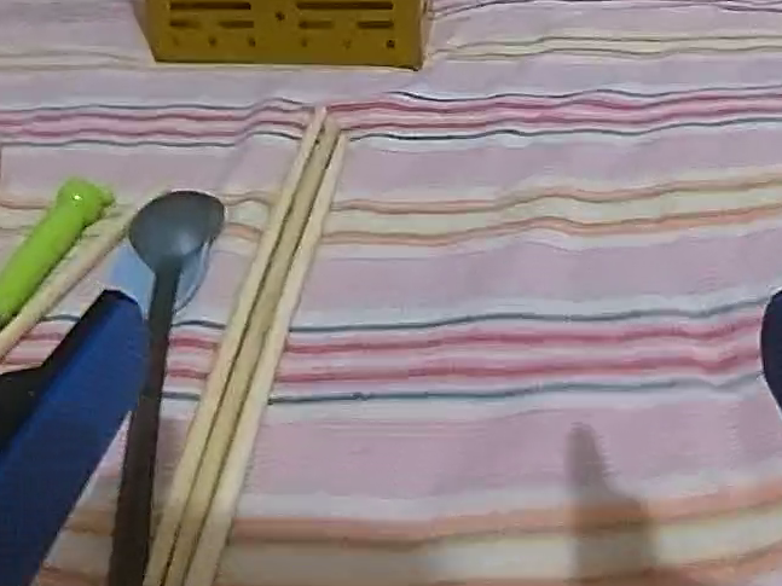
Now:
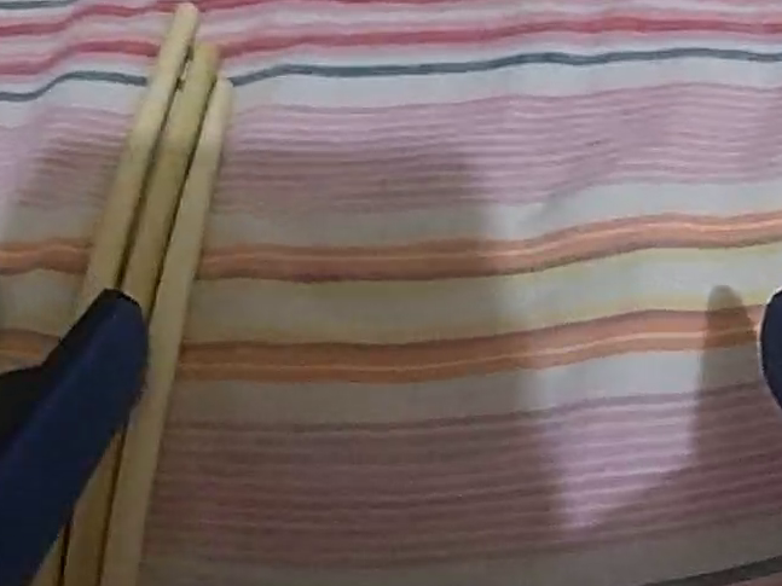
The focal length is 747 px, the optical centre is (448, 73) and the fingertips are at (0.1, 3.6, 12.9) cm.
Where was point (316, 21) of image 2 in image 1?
[391, 117]
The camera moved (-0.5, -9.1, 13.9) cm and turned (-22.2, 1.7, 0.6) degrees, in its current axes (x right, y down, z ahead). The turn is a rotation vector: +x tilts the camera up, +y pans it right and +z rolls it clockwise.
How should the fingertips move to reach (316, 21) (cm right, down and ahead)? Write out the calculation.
Match in image 1: (391, 117)
Lens distortion: small
Without the rotation = (391, 117) rotated by (22.2, -1.7, -0.6) degrees = (364, -181)
Shift in y = -181 − 21 = -202 px
Pixels from centre = -181 − 73 = -254 px
Depth = (focal length × move down − pixels from centre × move ahead) ÷ shift = (747 × (-9.1) − (-254) × 13.9) ÷ (-202) = (-6797.7 − (-3530.6)) ÷ (-202) = -3267.1 ÷ (-202) = 16.2 cm
Right of the camera = (x − centre x) × depth ÷ focal length = (316 − 448) × 16.2 ÷ 747 = -2.9 cm
Down from the camera = (y − centre y) × depth ÷ focal length = (21 − 73) × 16.2 ÷ 747 = -1.1 cm
From the fingertips = (right, down, depth) − fingertips = (-2.9, -1.1, 16.2) − (0.1, 3.6, 12.9) = (-3.0, -4.7, 3.3) cm
Would the fingertips close on that exact spot? no
